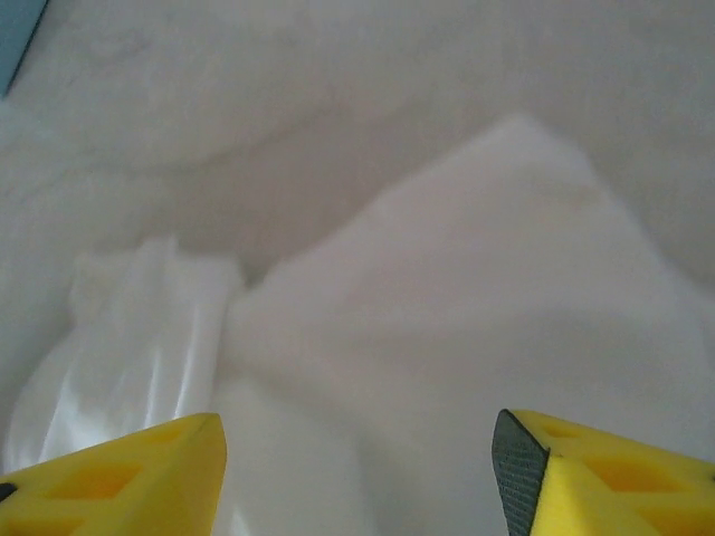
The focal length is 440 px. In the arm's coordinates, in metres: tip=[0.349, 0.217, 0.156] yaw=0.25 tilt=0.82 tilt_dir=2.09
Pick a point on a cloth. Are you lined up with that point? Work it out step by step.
Cloth: pixel (447, 313)
Spot straight below the gripper: (435, 422)
Gap right in the picture ≈ 0.010 m
Gap up in the picture ≈ 0.055 m
Picture right, in the arm's axes = (cos(yaw), sin(yaw)) = (cos(0.25), sin(0.25)) = (0.969, 0.247)
Picture up, in the arm's axes = (-sin(yaw), cos(yaw)) = (-0.247, 0.969)
Move = gap right × picture right + gap up × picture up = 0.010 × (0.969, 0.247) + 0.055 × (-0.247, 0.969) = (-0.004, 0.056) m
Goal = tip + move = (0.349, 0.217) + (-0.004, 0.056) = (0.345, 0.273) m
Distance to move = √((-0.004)² + 0.056²) = 0.056 m
Lined up (within 0.02 m)? 0.056 ≥ 0.02, so no
